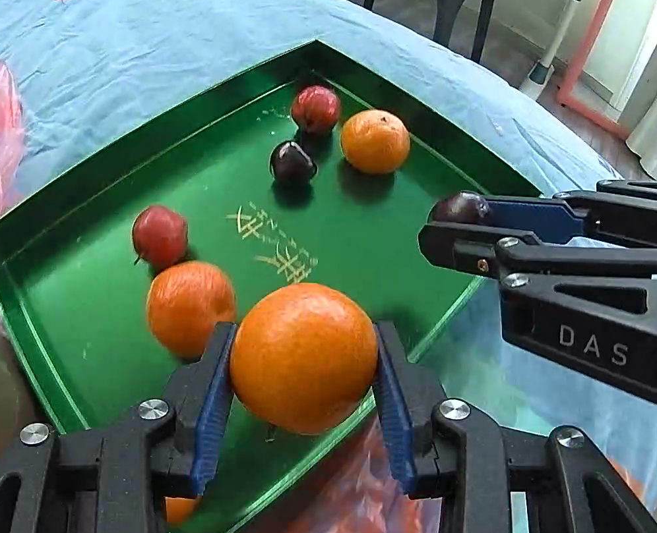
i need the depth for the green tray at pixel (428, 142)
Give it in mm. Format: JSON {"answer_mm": 284}
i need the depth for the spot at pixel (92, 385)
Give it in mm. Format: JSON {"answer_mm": 181}
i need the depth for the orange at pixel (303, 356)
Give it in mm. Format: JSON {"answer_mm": 92}
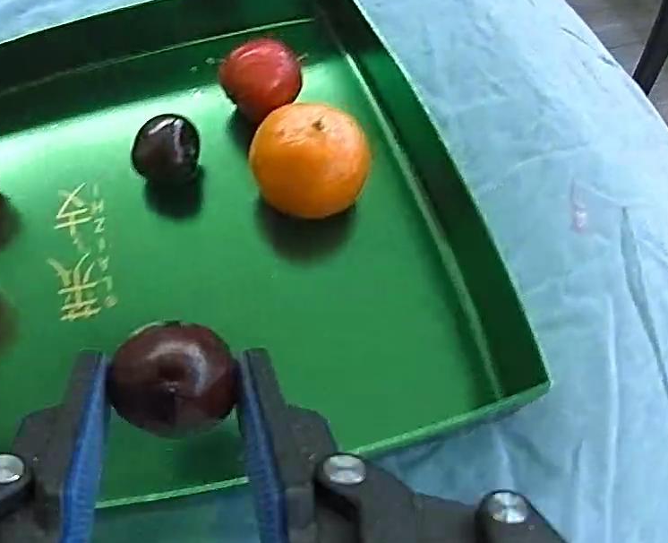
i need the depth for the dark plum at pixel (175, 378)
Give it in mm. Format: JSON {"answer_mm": 103}
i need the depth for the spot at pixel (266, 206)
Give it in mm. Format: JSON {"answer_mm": 217}
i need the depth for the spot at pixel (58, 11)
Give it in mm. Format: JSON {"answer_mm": 261}
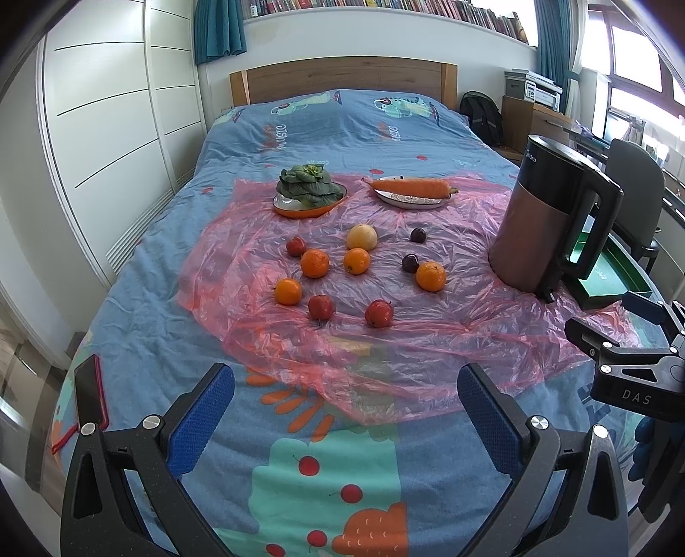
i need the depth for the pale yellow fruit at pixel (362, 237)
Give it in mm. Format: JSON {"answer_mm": 433}
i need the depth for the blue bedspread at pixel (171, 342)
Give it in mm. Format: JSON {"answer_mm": 318}
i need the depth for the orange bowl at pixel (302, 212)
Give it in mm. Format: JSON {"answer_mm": 518}
